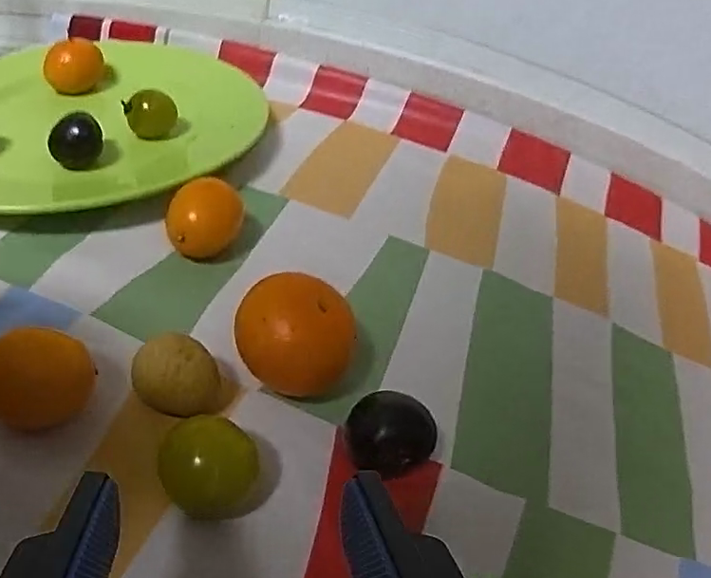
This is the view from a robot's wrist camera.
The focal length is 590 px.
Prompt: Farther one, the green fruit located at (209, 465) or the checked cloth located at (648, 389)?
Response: The checked cloth, I'd say.

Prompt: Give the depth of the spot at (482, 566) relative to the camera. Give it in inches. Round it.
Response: About 6 inches.

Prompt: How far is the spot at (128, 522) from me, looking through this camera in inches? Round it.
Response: Somewhere near 6 inches.

